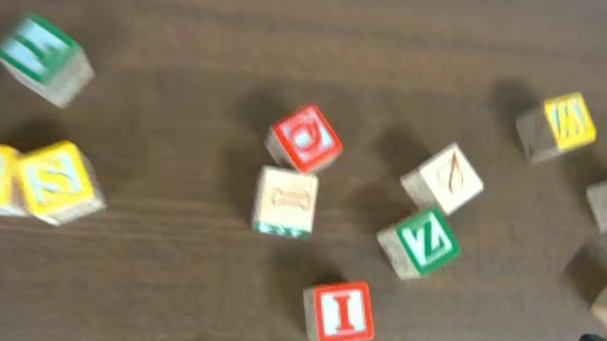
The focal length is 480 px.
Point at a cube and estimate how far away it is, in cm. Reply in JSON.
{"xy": [44, 59], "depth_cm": 24.9}
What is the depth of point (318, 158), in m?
0.266
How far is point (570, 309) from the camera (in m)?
0.311
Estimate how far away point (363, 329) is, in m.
0.253
